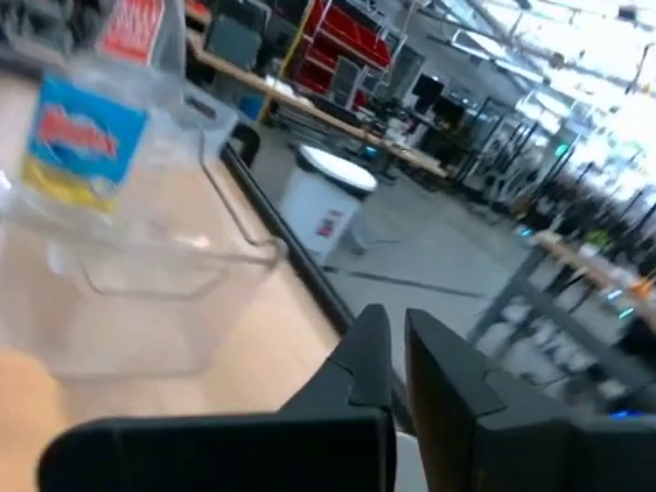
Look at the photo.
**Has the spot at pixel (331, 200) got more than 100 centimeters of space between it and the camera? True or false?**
True.

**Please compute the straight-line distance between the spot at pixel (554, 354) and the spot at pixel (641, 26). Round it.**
Roughly 354 centimeters.

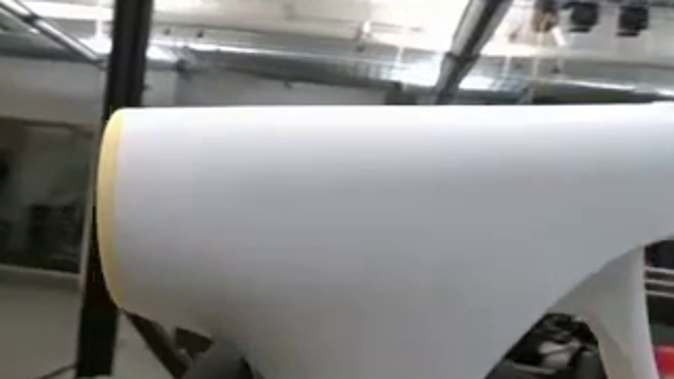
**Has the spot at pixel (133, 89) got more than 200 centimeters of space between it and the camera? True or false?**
False.

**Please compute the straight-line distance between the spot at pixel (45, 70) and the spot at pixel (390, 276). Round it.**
Roughly 562 centimeters.

